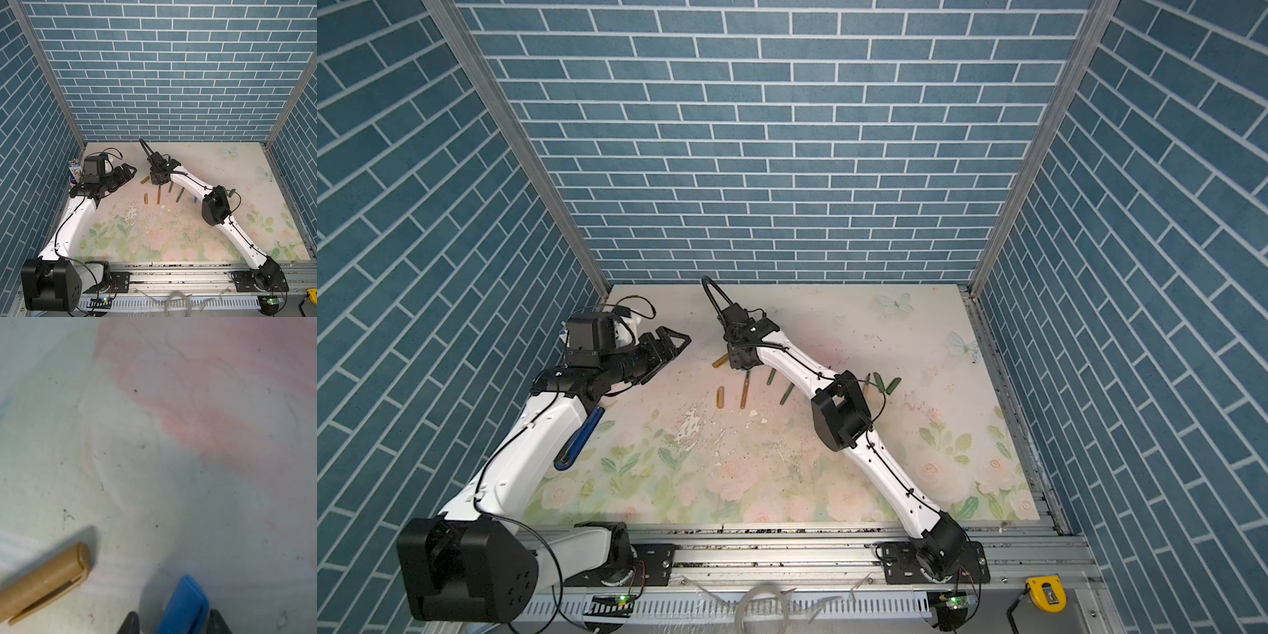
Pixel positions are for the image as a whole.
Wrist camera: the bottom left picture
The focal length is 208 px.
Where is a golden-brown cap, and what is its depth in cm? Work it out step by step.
Pixel: (34, 588)
Opposite edges: (26, 573), (46, 605)
Span in the image = sqrt((46 - 26)**2 + (605 - 573)**2) = 38 px
Actual span ~ 1.7 cm
Distance = focal length * actual span / span in the image = 208 * 1.7 / 38 = 9.3 cm
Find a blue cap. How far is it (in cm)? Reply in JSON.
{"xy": [176, 633], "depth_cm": 8.6}
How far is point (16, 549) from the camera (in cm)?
10.7
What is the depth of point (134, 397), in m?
0.10
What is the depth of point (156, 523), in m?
0.10
